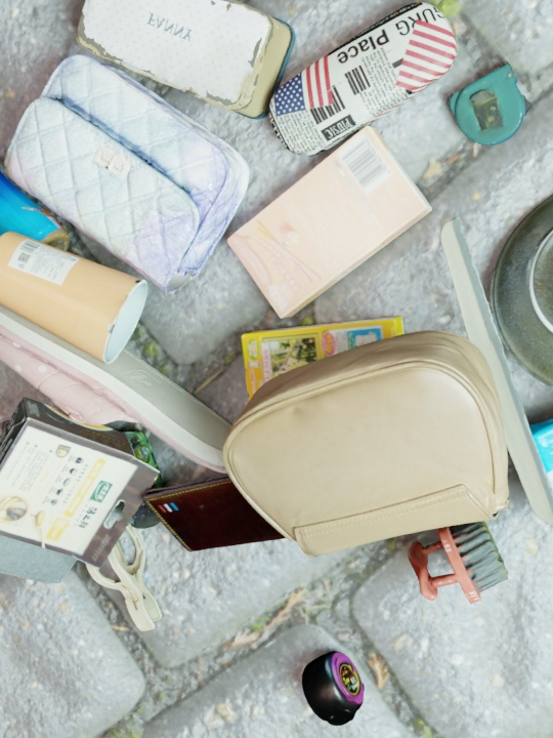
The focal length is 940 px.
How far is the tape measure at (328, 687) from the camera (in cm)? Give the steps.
Edge pixels: (333, 650), (333, 725)
Physical span parallel to the image plane: about 6.6 cm
Span in the image = 725 - 650 = 75 px
Depth = focal length * physical span / span in the image = 940 * 6.6 / 75 = 82.7 cm
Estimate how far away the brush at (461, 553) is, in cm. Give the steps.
Edge pixels: (417, 578), (499, 550)
Physical span parallel to the image plane: about 6.7 cm
Span in the image = sqrt((499 - 417)^2 + (578 - 550)^2) = 87 px
Depth = focal length * physical span / span in the image = 940 * 6.7 / 87 = 72.4 cm
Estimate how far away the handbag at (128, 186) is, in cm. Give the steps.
Edge pixels: (32, 102), (221, 237)
Physical span parallel to the image plane: about 20.0 cm
Span in the image = sqrt((221 - 32)^2 + (237 - 102)^2) = 232 px
Depth = focal length * physical span / span in the image = 940 * 20.0 / 232 = 81.0 cm
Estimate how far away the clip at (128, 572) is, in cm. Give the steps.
Edge pixels: (88, 564), (149, 631)
Physical span parallel to the image plane: about 8.4 cm
Span in the image = sqrt((149 - 88)^2 + (631 - 564)^2) = 91 px
Depth = focal length * physical span / span in the image = 940 * 8.4 / 91 = 86.8 cm
